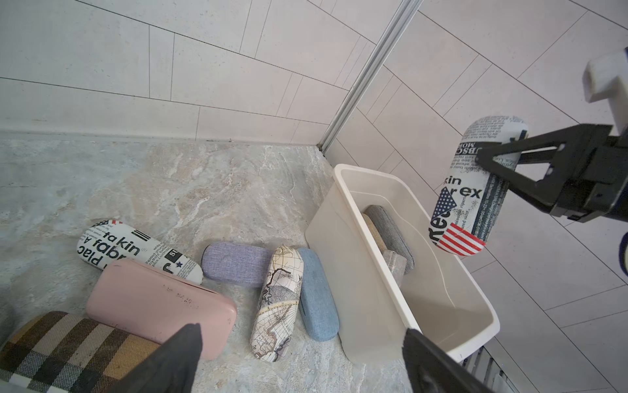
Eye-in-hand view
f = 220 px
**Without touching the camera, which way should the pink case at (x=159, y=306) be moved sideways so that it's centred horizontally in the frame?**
right

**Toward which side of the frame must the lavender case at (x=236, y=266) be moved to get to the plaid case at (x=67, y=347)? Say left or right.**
left

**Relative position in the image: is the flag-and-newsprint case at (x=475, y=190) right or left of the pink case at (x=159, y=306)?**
right

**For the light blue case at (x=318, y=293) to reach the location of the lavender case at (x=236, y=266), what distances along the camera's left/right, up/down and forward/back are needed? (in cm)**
14 left; 5 up; 3 back

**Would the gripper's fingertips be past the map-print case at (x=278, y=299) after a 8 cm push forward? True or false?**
false

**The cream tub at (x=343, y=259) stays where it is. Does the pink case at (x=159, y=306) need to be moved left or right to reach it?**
right

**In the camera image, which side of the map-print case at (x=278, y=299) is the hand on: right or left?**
right

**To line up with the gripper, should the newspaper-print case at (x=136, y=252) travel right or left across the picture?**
right

